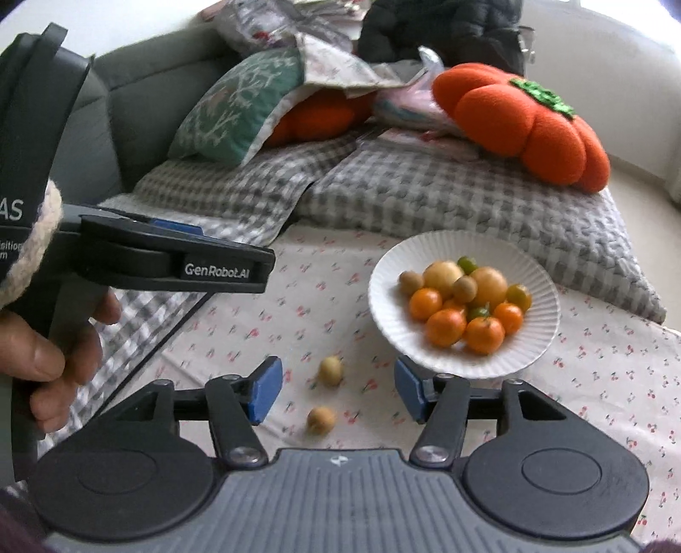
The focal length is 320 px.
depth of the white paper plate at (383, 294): 0.334 m
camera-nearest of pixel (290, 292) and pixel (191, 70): Pixel (290, 292)
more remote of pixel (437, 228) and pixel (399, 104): Pixel (399, 104)
